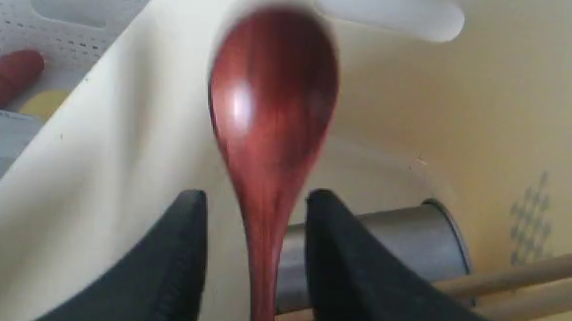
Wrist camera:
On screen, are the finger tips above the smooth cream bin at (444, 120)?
No.
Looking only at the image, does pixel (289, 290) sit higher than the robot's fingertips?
No.
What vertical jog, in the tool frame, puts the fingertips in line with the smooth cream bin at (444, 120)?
In the tool frame, the vertical correction needed to align with the smooth cream bin at (444, 120) is 4.0 cm down.
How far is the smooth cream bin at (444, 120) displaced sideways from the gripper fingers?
The left/right gap between the gripper fingers and the smooth cream bin at (444, 120) measures 10.9 cm right.
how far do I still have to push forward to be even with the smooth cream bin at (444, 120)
The forward distance from the fingertips along the gripper's axis to the smooth cream bin at (444, 120) is 15.4 cm.
